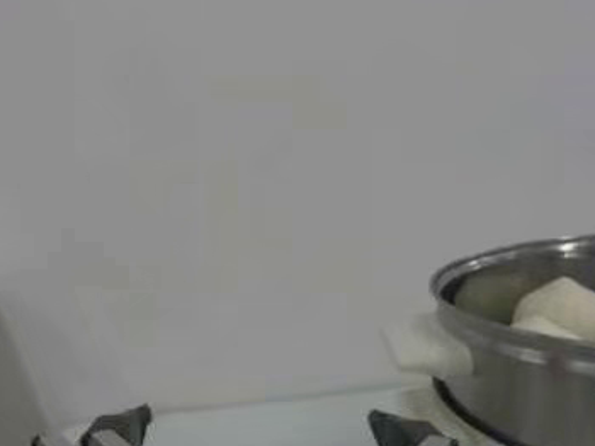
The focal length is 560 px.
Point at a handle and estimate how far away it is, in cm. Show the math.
Position in the image: (429, 351)
Edge pixels: (397, 362), (456, 340)
Apparent span = sqrt((456 - 397)^2 + (362 - 340)^2) = 63 px
Real span ≈ 3.9 cm
Depth = focal length * real span / apparent span = 560 * 3.9 / 63 = 34.7 cm
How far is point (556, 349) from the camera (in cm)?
27.8
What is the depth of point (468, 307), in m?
0.450
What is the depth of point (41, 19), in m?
0.653
